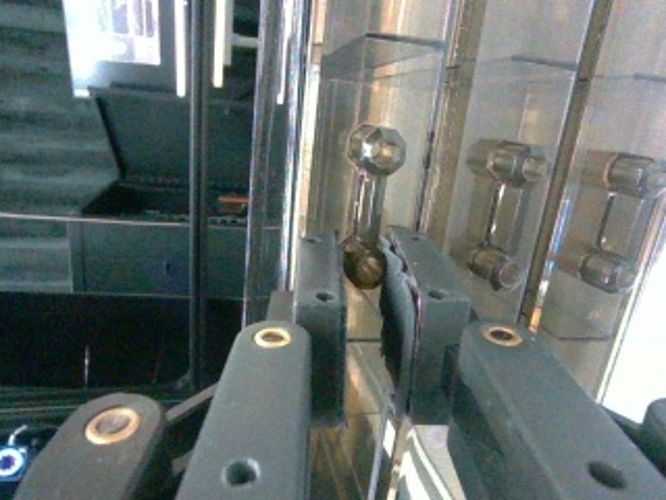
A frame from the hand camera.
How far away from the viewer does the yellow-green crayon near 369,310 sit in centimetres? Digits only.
No yellow-green crayon in view
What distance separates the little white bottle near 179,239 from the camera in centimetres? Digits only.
Little white bottle not visible
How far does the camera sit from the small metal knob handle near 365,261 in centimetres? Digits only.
10.1
